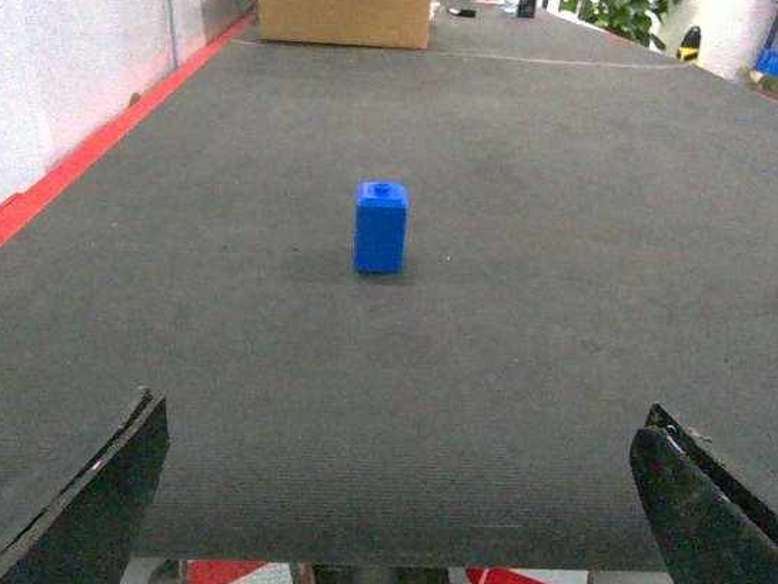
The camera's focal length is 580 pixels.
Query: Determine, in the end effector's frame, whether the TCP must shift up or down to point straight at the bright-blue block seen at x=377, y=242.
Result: down
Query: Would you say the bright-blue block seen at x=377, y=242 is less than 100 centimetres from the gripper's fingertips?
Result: yep
